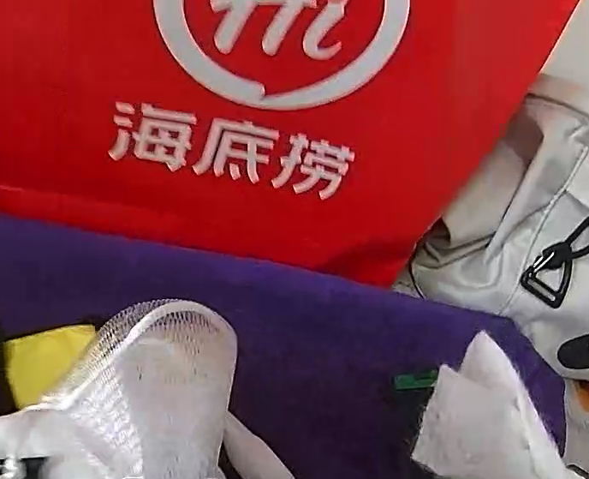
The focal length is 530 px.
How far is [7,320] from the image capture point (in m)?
0.20

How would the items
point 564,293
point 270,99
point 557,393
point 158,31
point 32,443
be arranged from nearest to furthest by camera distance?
point 32,443 < point 158,31 < point 270,99 < point 557,393 < point 564,293

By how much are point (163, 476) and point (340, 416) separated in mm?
151

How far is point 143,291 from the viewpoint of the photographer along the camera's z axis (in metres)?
0.22

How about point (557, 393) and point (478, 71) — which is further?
point (557, 393)

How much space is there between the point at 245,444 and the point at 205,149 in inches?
4.42

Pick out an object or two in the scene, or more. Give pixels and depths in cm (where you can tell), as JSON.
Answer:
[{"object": "white mesh bandage strip", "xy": [174, 419]}, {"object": "purple towel", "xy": [315, 350], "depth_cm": 25.6}, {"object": "red paper bag", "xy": [264, 25], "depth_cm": 17.0}, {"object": "yellow pouch", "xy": [24, 359], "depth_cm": 17.2}]

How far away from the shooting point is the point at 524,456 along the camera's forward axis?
0.488ft

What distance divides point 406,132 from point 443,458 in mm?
129

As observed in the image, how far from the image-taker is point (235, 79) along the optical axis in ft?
0.60

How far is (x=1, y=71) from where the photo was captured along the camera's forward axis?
162mm

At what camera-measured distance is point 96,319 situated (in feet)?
0.64

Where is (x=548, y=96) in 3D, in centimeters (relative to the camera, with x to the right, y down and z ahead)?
(13.8, -8.2, 25.4)

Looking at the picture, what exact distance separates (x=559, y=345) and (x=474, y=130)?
18.0 cm

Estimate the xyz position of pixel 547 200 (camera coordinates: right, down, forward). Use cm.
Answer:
(14.7, -2.9, 28.1)

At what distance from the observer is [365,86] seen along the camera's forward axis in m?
0.19

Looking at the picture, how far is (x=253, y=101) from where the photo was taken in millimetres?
191
